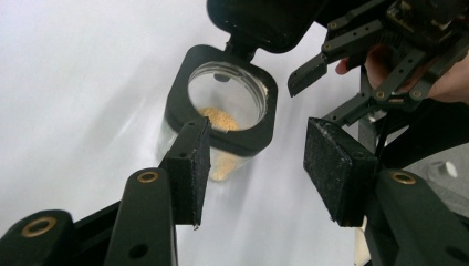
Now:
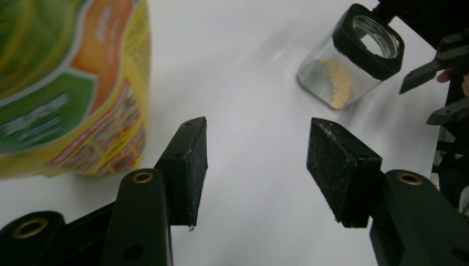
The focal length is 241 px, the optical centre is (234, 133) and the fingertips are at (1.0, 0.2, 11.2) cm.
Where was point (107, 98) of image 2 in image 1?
out of view
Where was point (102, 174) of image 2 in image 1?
out of view
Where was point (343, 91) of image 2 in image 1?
[222, 164]
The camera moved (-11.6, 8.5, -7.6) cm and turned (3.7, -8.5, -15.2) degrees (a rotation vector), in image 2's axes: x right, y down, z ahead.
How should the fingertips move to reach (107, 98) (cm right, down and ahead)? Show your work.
In image 1: out of view, so can't triangulate
Depth by eye ≈ 10.2 cm
Right of the camera = (x - centre x) * depth / focal length = (107 - 234) * 10.2 / 241 = -5.4 cm
Down from the camera = (y - centre y) * depth / focal length = (98 - 133) * 10.2 / 241 = -1.5 cm
From the fingertips = (right, down, depth) - fingertips = (-5.4, -1.5, 10.2) - (1.0, 0.2, 11.2) = (-6.4, -1.7, -1.0) cm
Would the fingertips close on that exact spot? no
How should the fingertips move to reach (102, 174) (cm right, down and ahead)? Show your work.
In image 1: out of view, so can't triangulate
Depth by eye ≈ 17.3 cm
Right of the camera = (x - centre x) * depth / focal length = (102 - 234) * 17.3 / 241 = -9.5 cm
Down from the camera = (y - centre y) * depth / focal length = (174 - 133) * 17.3 / 241 = 2.9 cm
From the fingertips = (right, down, depth) - fingertips = (-9.5, 2.9, 17.3) - (1.0, 0.2, 11.2) = (-10.5, 2.7, 6.1) cm
Would the fingertips close on that exact spot? no
